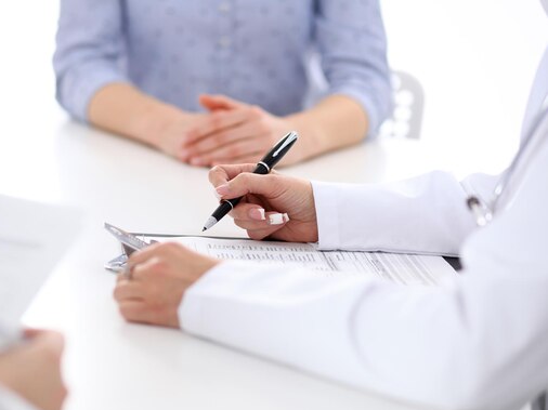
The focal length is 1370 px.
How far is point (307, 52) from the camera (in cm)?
182.3
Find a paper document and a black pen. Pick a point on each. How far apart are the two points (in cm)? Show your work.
Paper document: pixel (327, 260), depth: about 122.9 cm
Black pen: pixel (257, 170), depth: about 131.5 cm
Difference in the image plane: about 10.3 cm
Depth difference = 131.5 - 122.9 = 8.6 cm
Total distance = sqrt(difference in the image plane^2 + depth difference^2) = sqrt(10.3^2 + 8.6^2) = 13.4 cm
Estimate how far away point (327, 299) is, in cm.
104.8
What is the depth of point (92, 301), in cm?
114.4
